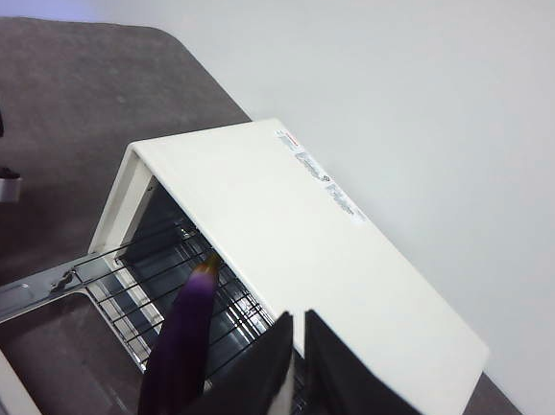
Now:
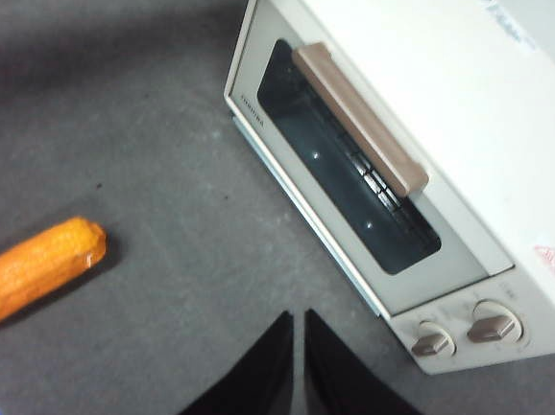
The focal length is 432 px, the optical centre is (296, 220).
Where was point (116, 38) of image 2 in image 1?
out of view
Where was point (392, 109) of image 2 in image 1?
[245, 281]
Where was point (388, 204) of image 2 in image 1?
hidden
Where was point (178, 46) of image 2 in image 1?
[43, 199]
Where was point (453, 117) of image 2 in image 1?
[299, 285]
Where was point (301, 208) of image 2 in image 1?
hidden
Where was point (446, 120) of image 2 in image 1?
[292, 288]
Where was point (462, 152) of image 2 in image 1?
hidden
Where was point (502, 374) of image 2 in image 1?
out of view
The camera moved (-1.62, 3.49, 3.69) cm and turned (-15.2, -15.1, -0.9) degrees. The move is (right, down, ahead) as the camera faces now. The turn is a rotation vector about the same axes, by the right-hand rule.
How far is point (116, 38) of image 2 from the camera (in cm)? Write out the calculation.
Match in image 1: out of view, so can't triangulate
Depth by eye ≈ 49.4 cm
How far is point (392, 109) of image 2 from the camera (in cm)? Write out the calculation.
Match in image 1: (245, 281)
Lens distortion: small
Without the rotation = (245, 281) rotated by (15.2, 15.1, 0.9) degrees = (360, 165)
Shift in y = 165 − 109 = 56 px
Pixels from centre = 165 − 220 = -55 px
Depth = (focal length × move down − pixels from centre × move ahead) / shift = (432 × 3.49 − (-55) × 3.69) / 56 = (1507.68 − (-202.95)) / 56 = 1710.63 / 56 = 30.5 cm
